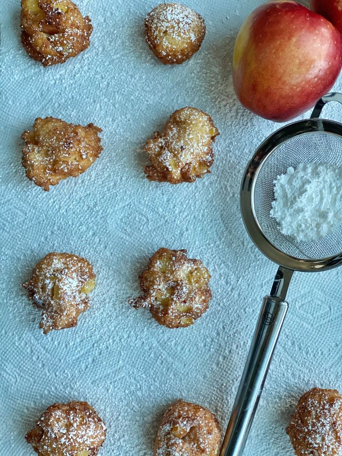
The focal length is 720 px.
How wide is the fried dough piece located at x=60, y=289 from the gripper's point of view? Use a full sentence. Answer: The real width of the fried dough piece located at x=60, y=289 is roughly 1.7 in.
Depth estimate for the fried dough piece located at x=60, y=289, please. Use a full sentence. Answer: From the viewpoint of this photo, the fried dough piece located at x=60, y=289 is 18.2 in away.
